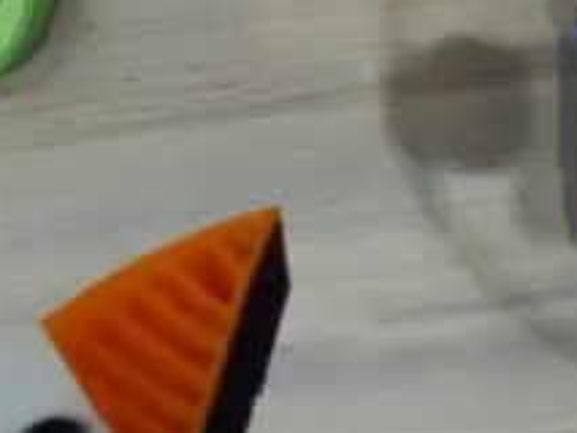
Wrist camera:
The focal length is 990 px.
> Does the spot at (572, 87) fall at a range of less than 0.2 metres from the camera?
No
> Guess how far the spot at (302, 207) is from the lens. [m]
0.396
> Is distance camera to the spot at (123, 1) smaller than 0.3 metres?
No
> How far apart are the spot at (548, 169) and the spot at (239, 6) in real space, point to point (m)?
0.131
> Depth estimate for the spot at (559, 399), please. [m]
0.394
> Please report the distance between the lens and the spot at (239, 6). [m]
0.379
